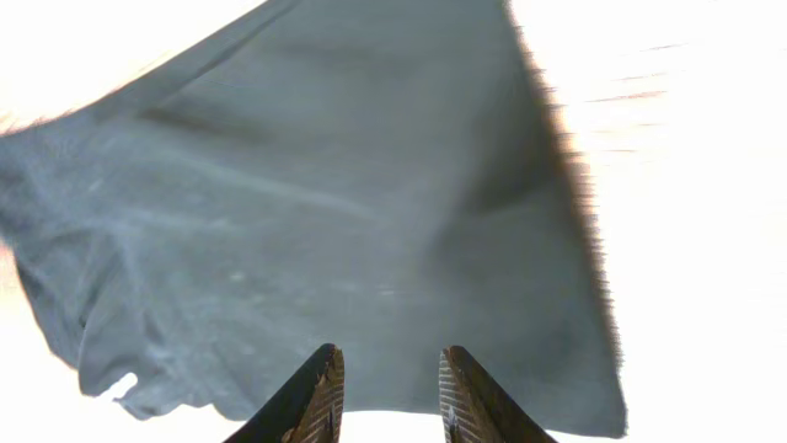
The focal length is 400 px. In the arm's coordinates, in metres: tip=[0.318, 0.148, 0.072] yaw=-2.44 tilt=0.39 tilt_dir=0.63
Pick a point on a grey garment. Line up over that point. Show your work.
Grey garment: pixel (304, 196)
Where the gripper would land: (466, 233)
Error right in the picture ≈ -0.079 m
Error up in the picture ≈ 0.004 m
Picture right, in the arm's axes = (cos(yaw), sin(yaw)) = (cos(-2.44), sin(-2.44)) = (-0.764, -0.645)
Picture up, in the arm's axes = (-sin(yaw), cos(yaw)) = (0.645, -0.764)
Move = error right × picture right + error up × picture up = -0.079 × (-0.764, -0.645) + 0.004 × (0.645, -0.764) = (0.063, 0.048) m
Goal = tip + move = (0.318, 0.148) + (0.063, 0.048) = (0.381, 0.196) m
Length of the move = √(0.063² + 0.048²) = 0.079 m
Already lined up (within 0.02 m)? 0.079 ≥ 0.02, so no
